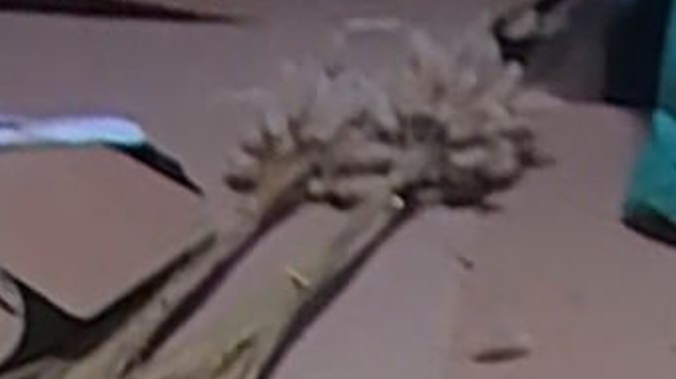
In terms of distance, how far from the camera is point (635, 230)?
40.01 inches

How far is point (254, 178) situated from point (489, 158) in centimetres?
17.1

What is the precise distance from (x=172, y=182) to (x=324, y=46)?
299 mm

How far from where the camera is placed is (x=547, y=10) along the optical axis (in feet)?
5.32

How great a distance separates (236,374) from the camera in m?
0.73

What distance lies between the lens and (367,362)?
0.86 meters

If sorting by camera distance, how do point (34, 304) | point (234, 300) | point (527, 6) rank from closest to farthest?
point (34, 304) < point (234, 300) < point (527, 6)

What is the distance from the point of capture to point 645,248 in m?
1.01

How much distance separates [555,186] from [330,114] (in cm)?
17.8

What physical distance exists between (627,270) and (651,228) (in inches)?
2.67

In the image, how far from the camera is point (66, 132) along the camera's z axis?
86.7 centimetres

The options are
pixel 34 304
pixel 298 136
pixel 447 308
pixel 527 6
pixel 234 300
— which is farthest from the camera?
pixel 527 6

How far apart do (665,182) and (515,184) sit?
0.15 meters

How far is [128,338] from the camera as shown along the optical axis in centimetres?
78.0

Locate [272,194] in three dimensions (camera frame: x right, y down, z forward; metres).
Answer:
(-0.047, 0.004, 1.057)

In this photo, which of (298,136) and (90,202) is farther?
(298,136)

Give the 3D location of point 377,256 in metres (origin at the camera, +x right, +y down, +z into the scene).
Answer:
(0.027, 0.045, 0.994)

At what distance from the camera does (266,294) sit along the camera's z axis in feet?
2.68

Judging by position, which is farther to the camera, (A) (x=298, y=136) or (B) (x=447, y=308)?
(A) (x=298, y=136)

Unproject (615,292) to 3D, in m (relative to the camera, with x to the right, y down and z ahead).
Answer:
(0.173, 0.064, 0.907)

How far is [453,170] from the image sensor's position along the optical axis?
104.2 cm

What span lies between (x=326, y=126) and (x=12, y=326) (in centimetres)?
39.9
